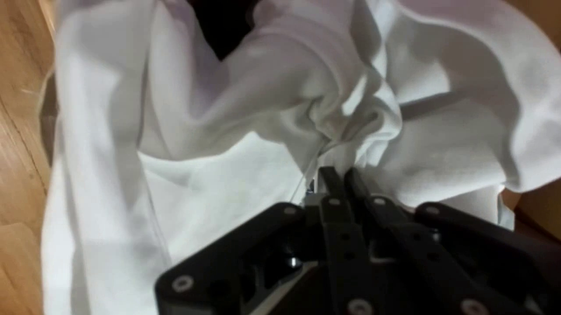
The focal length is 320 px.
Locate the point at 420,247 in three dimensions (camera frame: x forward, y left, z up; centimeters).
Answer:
(9.3, -4.0, -2.6)

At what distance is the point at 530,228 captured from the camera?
1.096m

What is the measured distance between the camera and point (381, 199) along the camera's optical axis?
0.130 metres

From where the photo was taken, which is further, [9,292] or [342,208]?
[9,292]

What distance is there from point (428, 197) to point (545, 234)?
1.209 m

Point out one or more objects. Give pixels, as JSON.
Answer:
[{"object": "white shirt", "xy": [227, 183]}]

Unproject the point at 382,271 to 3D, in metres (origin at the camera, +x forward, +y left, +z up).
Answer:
(0.092, -0.029, -0.032)

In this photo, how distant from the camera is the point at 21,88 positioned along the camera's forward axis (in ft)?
2.877

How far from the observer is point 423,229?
10.1 cm

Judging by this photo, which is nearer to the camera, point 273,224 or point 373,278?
point 373,278

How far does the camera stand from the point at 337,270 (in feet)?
0.269

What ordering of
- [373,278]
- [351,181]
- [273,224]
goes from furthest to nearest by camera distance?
[351,181], [273,224], [373,278]

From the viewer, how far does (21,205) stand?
3.294 feet

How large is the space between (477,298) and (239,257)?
61 millimetres

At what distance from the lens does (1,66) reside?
841mm

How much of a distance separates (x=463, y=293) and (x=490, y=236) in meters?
0.041

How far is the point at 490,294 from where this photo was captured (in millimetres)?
73

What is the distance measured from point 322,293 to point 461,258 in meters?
0.057
